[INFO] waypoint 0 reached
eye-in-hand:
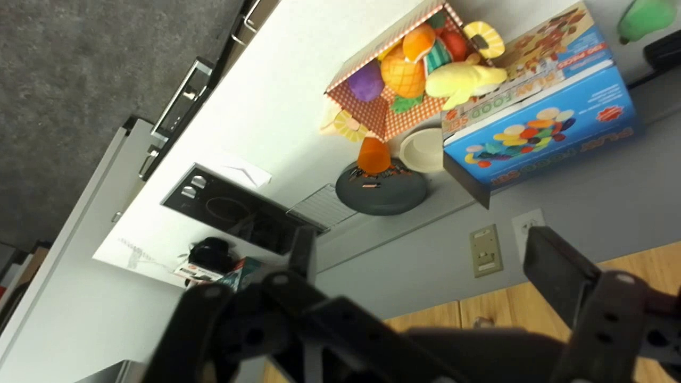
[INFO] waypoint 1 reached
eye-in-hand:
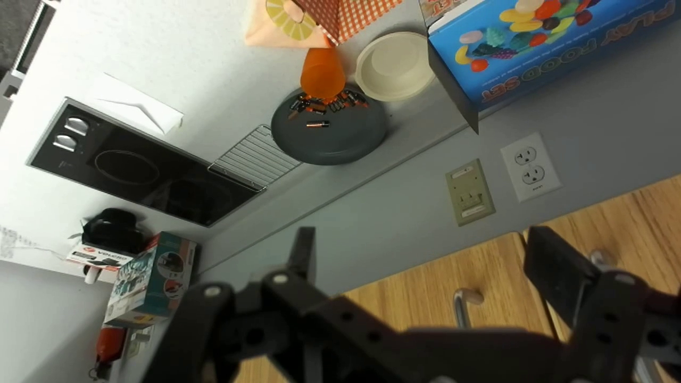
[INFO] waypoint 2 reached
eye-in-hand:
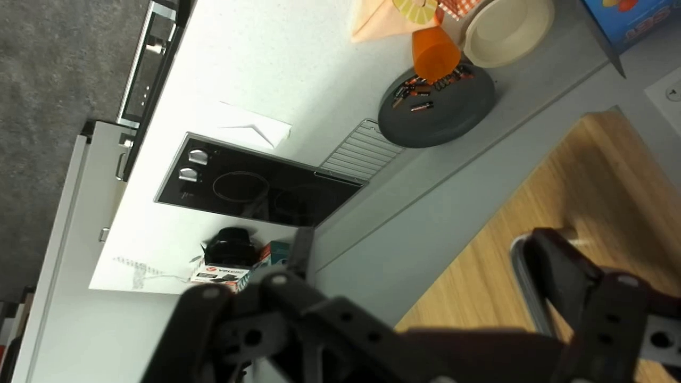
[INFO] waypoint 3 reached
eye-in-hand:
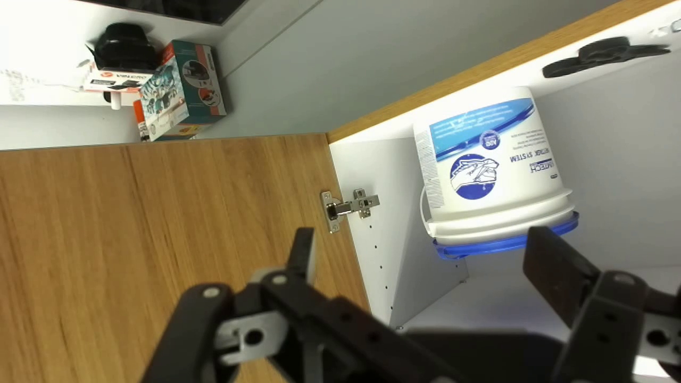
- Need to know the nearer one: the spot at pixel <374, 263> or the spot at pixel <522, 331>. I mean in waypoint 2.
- The spot at pixel <522, 331> is in front.
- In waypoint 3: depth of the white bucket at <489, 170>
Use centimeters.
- 45.5 cm, roughly.
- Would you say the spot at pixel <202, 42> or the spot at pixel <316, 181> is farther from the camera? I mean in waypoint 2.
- The spot at pixel <316, 181>, it's more distant.
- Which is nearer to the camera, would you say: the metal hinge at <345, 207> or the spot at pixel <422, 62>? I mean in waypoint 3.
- The metal hinge at <345, 207>.
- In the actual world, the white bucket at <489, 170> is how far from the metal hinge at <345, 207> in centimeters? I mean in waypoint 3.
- It's about 19.1 cm.
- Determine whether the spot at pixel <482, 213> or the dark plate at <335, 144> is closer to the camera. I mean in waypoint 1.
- The spot at pixel <482, 213>, it seems.
